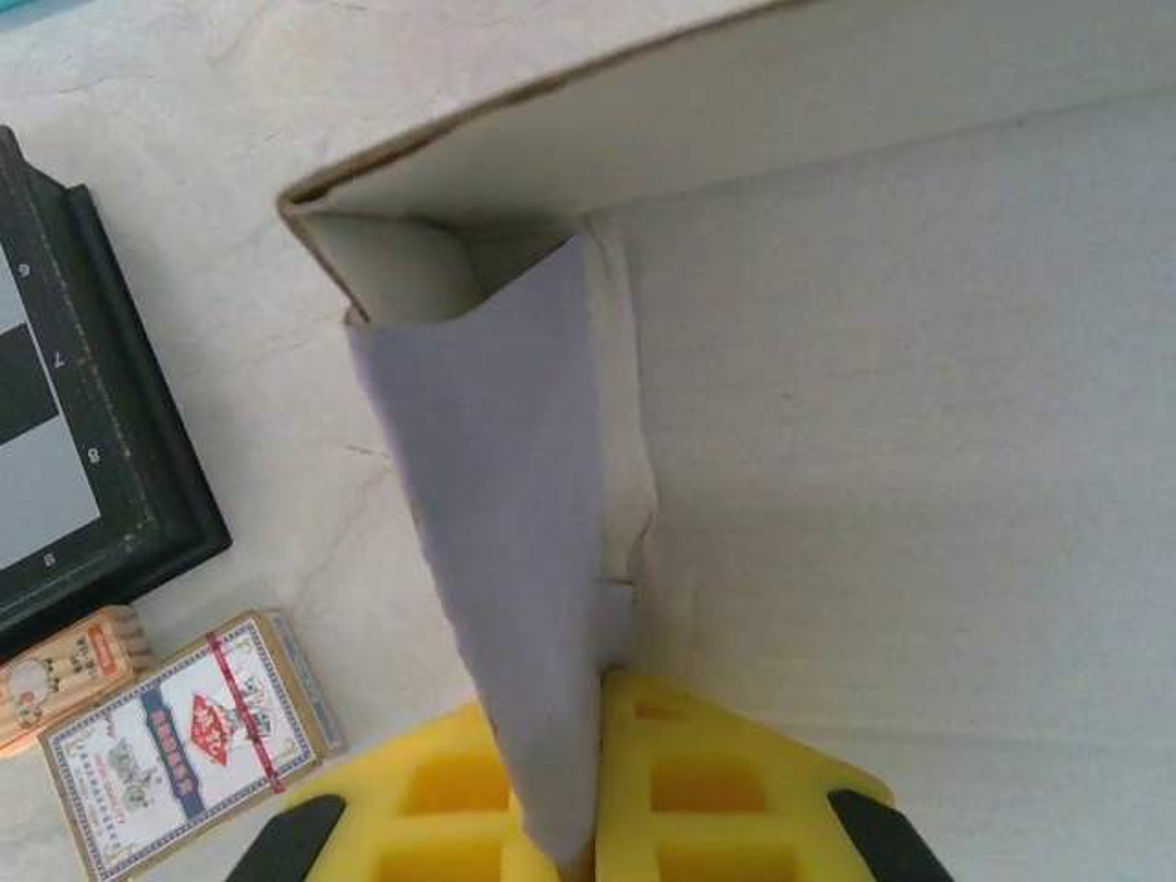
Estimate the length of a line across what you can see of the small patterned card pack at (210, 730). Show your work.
Actual span ≈ 9.0 cm
Edge pixels: (65, 811), (309, 676)
Span in the image = sqrt((309 - 65)^2 + (811 - 676)^2) = 279 px
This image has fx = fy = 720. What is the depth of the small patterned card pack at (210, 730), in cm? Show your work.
Distance from the camera = focal length * actual span / span in the image = 720 * 9.0 / 279 = 23.2 cm
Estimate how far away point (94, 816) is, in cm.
23.9
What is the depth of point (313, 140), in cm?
31.0
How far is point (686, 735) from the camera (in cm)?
7.4
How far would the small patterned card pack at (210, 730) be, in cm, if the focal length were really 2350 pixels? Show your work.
Distance from the camera = focal length * actual span / span in the image = 2350 * 9.0 / 279 = 75.8 cm
